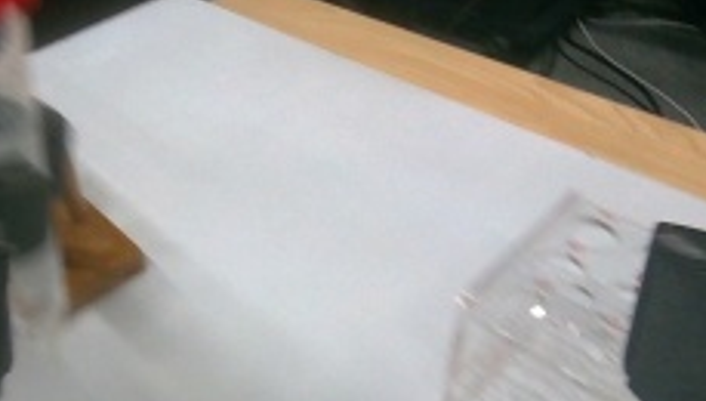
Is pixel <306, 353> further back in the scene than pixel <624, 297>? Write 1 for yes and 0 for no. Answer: 1
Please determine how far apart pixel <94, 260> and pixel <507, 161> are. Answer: I'd say 24.4 cm.
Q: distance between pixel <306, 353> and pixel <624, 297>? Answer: Estimated: 13.2 cm.
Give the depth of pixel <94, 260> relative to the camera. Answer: I'd estimate 32.3 cm.
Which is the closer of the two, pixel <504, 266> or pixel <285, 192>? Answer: Pixel <504, 266> is closer to the camera.
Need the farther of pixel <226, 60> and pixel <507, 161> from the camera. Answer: That would be pixel <226, 60>.
